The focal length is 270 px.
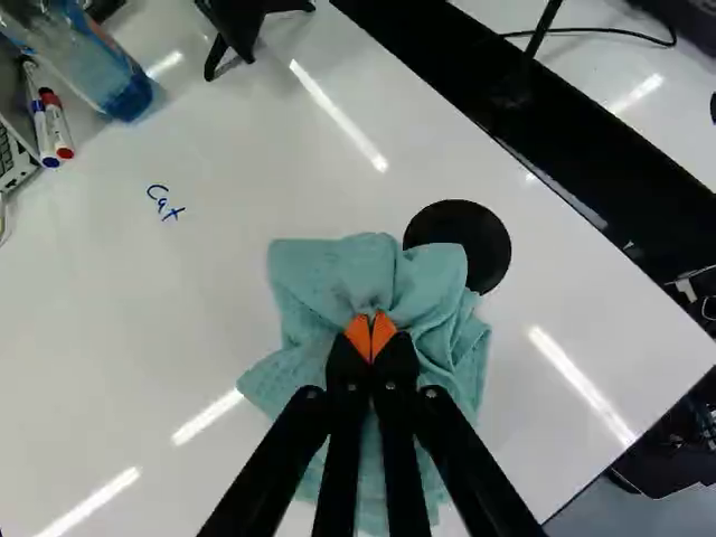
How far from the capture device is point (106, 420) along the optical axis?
23.0cm

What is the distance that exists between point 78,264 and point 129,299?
83mm

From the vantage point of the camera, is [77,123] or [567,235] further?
[77,123]

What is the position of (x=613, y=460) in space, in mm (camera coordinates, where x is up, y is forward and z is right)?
(-121, 173, 164)

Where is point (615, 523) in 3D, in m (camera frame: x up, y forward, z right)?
(-0.715, 0.740, 0.726)

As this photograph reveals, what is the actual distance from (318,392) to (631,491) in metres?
1.155

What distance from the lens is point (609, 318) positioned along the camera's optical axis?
0.634 ft

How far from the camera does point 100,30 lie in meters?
0.257

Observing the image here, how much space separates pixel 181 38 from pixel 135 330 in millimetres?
374

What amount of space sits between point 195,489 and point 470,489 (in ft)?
0.742

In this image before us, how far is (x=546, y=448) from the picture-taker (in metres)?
0.179

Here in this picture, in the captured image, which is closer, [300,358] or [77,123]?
[300,358]

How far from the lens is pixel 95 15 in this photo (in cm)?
36.2

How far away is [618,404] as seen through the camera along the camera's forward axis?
17.8cm

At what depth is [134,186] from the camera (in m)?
0.288

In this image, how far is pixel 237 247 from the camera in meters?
0.254

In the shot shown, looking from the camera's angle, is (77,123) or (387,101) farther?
(77,123)
